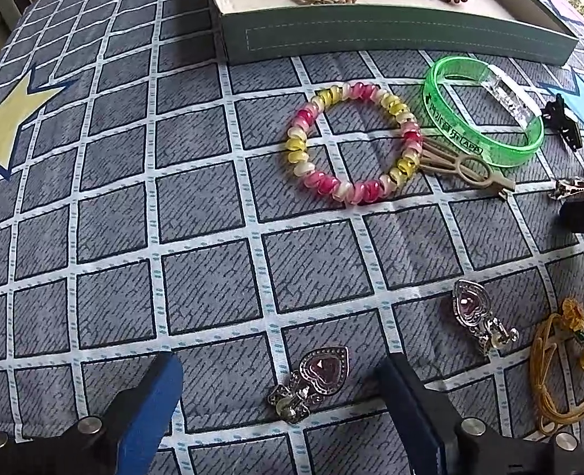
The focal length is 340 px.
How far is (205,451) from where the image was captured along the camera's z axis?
0.345 feet

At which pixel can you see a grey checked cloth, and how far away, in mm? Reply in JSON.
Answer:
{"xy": [188, 276], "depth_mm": 134}

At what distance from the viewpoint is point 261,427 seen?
0.362 feet

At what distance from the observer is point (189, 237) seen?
0.462ft

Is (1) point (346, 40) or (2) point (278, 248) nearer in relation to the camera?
(2) point (278, 248)

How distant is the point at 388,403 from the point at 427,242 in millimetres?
70

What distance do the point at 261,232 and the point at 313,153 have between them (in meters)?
0.046

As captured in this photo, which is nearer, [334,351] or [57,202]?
[334,351]

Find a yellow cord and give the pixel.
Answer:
[565, 366]

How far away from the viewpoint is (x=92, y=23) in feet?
0.744

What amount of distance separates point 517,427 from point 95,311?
0.189 meters

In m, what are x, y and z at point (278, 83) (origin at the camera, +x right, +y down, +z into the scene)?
(-0.007, -0.086, 0.179)

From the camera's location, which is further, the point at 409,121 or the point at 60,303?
the point at 409,121

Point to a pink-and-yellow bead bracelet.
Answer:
(354, 141)

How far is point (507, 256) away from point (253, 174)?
12.4 cm

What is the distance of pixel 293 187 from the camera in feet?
0.493

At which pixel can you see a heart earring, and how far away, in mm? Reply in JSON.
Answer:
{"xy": [312, 382], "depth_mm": 115}

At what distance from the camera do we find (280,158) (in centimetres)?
15.6

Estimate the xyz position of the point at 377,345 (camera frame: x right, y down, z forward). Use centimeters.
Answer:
(3.3, 4.0, 12.3)

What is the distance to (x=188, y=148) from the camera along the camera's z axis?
15.9 centimetres

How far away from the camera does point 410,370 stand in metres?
0.098
